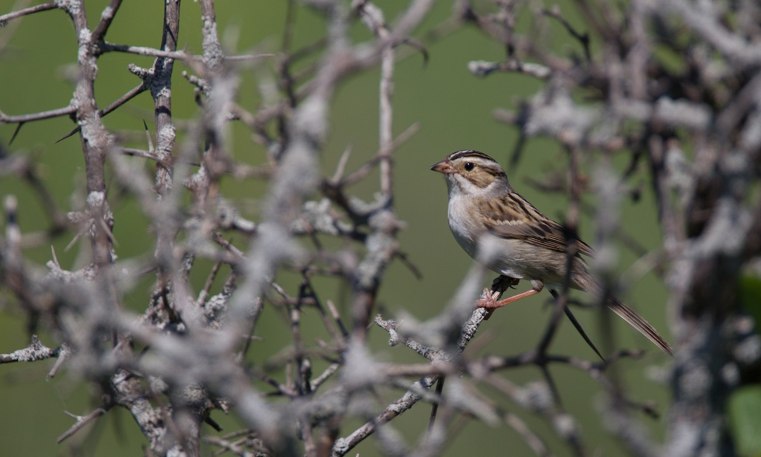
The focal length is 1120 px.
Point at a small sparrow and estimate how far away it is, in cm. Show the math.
Location: (517, 235)
Endpoints: (435, 164), (670, 351)
Size in pixels = √((670 − 435)² + (351 − 164)²) = 300 px
True size ≈ 12.8 cm
Depth = focal length × true size ÷ size in pixels = 1120 × 12.8 ÷ 300 = 47.8 cm
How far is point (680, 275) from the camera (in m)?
0.240
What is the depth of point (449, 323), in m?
0.242
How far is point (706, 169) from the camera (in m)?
0.242
